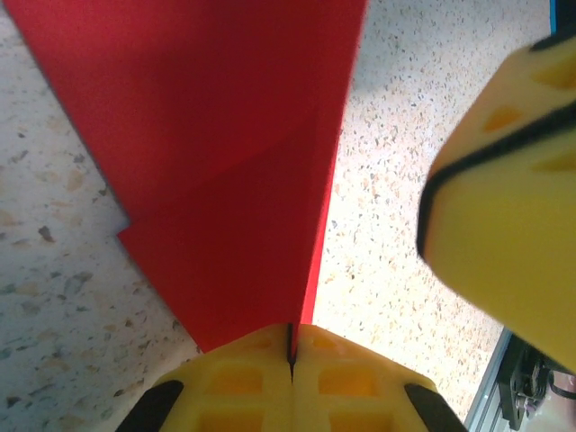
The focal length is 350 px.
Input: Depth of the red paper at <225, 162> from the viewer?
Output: 10.2 cm
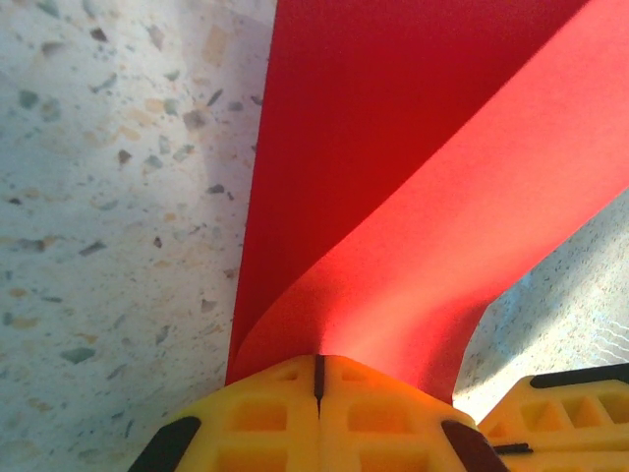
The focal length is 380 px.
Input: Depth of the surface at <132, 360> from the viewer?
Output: 6.5 cm
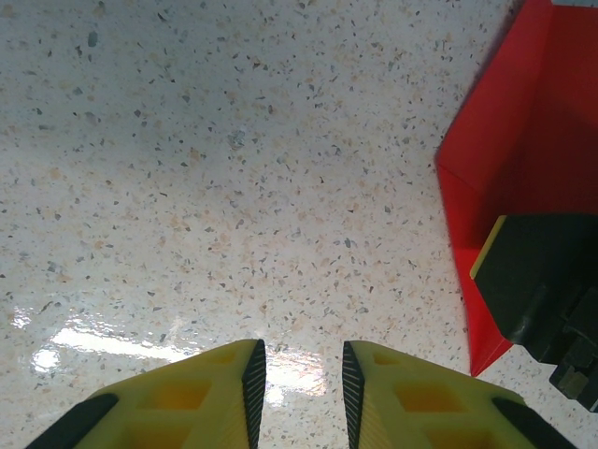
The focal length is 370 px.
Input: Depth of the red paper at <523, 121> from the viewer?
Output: 19.9 cm
